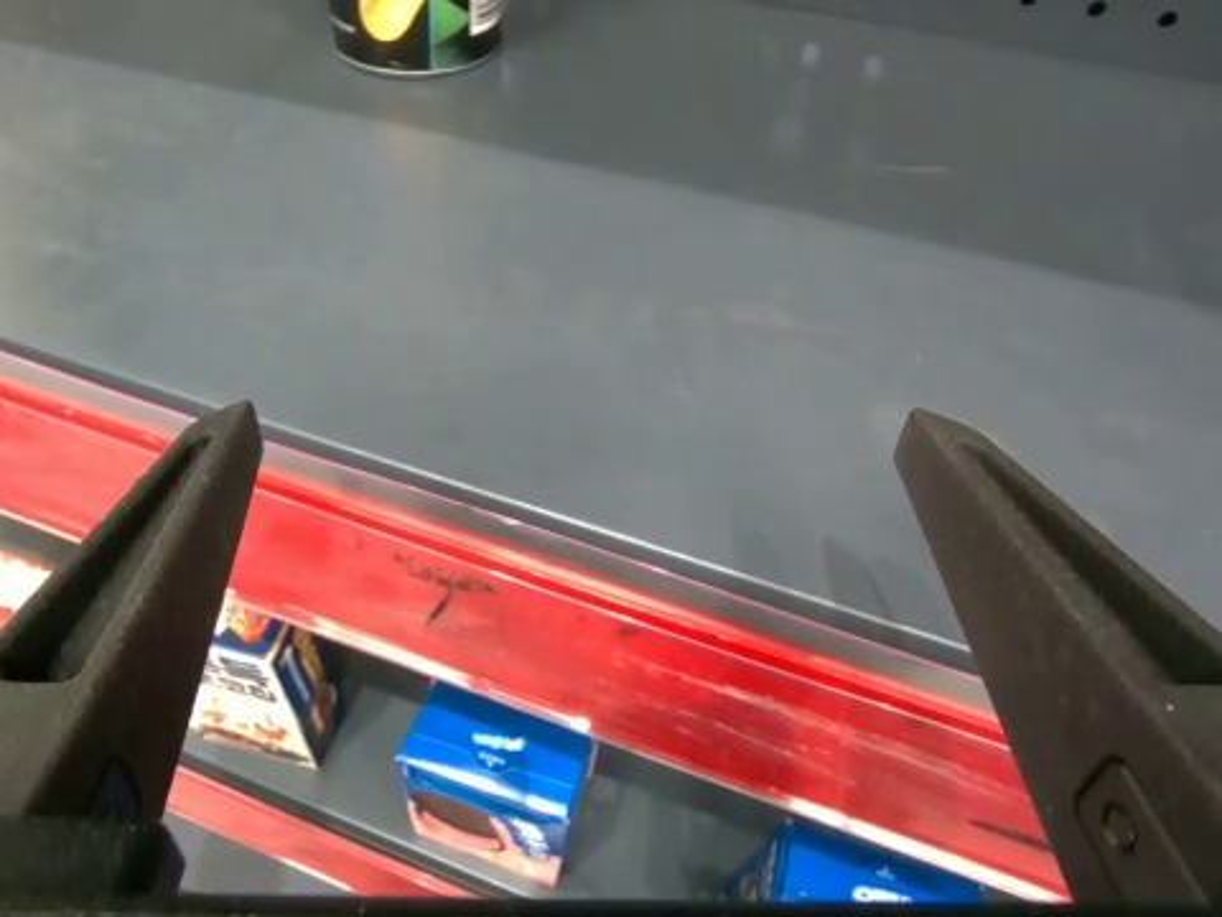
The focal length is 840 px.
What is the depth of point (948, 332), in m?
0.21
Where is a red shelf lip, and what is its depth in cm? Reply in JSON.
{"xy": [803, 714], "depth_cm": 16.7}
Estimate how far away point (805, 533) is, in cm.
17.6
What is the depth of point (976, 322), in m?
0.22
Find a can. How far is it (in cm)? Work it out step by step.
Location: (380, 39)
Edges: (334, 38), (500, 38)
Apparent size = 500 - 334 = 166 px
True size ~ 6.0 cm
Depth = focal length * true size / apparent size = 840 * 6.0 / 166 = 30.4 cm
